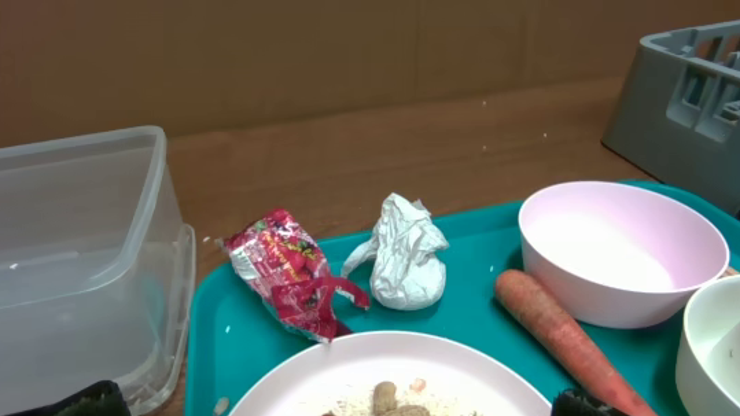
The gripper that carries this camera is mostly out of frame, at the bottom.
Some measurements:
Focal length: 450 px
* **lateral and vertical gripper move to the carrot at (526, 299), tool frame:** 4.6 in right; 3.1 in down.
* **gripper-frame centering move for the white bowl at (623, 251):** 8.0 in right; 2.8 in down.
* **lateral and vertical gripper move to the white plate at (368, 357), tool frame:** 0.7 in right; 4.2 in down.
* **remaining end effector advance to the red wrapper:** 8.6 in.
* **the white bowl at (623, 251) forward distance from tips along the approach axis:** 8.5 in.
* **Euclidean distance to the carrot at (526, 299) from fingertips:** 8.5 in.
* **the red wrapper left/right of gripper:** Left.
